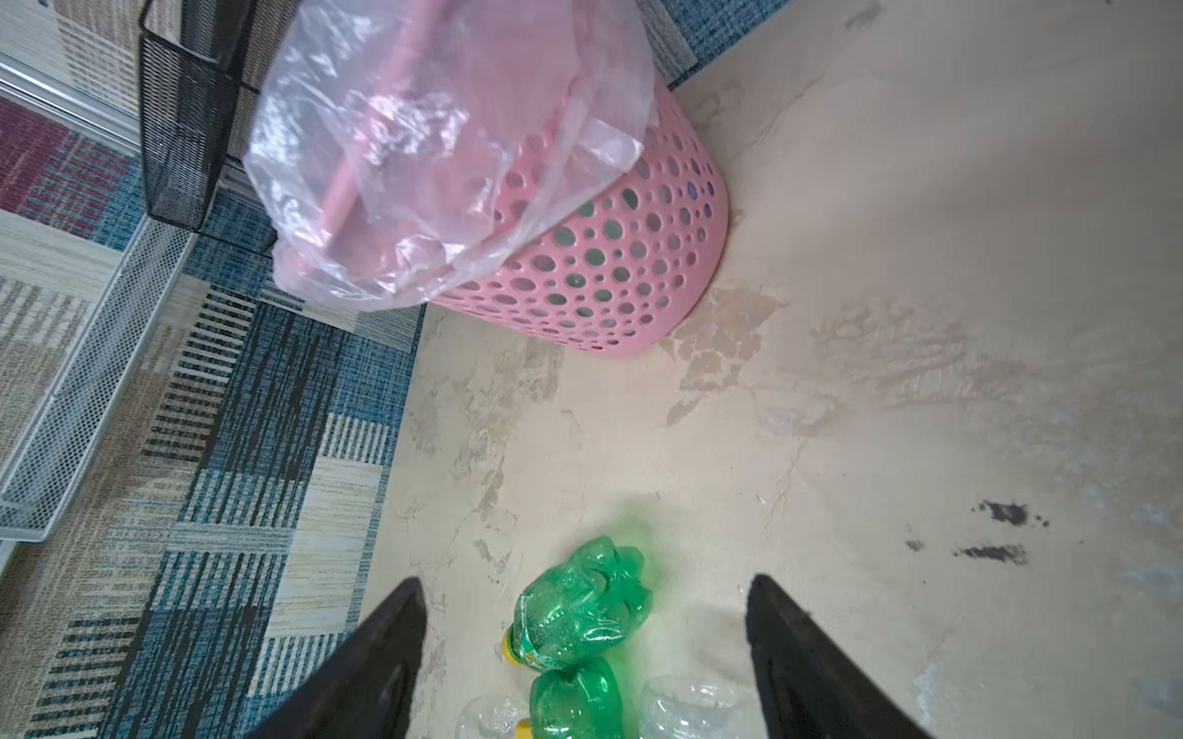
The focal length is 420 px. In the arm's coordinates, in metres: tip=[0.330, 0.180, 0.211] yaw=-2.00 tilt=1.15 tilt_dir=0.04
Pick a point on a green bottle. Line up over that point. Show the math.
Green bottle: pixel (577, 614)
Going straight down, the gripper lands at: (845, 597)
Error right in the picture ≈ -0.139 m
Error up in the picture ≈ -0.008 m
Picture right, in the arm's axes = (cos(yaw), sin(yaw)) = (cos(-2.00), sin(-2.00)) = (-0.416, -0.909)
Picture up, in the arm's axes = (-sin(yaw), cos(yaw)) = (0.909, -0.416)
Move = error right × picture right + error up × picture up = -0.139 × (-0.416, -0.909) + (-0.008) × (0.909, -0.416) = (0.051, 0.130) m
New position = tip + move = (0.330, 0.180) + (0.051, 0.130) = (0.381, 0.310) m
Distance to move = √(0.051² + 0.130²) = 0.140 m
Lined up to begin with (within 0.02 m)? 0.140 ≥ 0.02, so no
